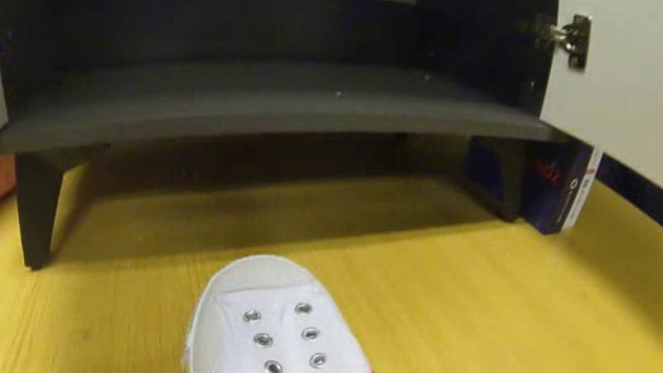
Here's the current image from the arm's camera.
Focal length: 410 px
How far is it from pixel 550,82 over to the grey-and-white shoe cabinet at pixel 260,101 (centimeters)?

roughly 27.6cm

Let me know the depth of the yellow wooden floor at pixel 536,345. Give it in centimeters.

roughly 25.2cm

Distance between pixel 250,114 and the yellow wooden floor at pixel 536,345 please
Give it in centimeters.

roughly 27.3cm

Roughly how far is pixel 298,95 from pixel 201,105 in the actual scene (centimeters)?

roughly 7.8cm

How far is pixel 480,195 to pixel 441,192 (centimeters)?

roughly 5.1cm

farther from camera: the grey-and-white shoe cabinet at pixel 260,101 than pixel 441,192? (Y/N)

N

